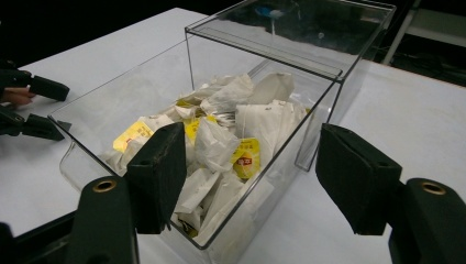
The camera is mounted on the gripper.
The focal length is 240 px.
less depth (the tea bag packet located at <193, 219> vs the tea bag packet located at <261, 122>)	tea bag packet located at <193, 219>
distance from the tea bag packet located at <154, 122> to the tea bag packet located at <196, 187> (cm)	9
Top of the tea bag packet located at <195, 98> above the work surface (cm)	7
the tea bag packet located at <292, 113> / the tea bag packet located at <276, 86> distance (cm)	3
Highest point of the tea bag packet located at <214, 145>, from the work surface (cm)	9
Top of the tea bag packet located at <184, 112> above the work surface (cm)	6
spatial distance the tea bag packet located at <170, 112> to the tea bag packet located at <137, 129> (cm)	4
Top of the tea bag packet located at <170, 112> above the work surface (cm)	6
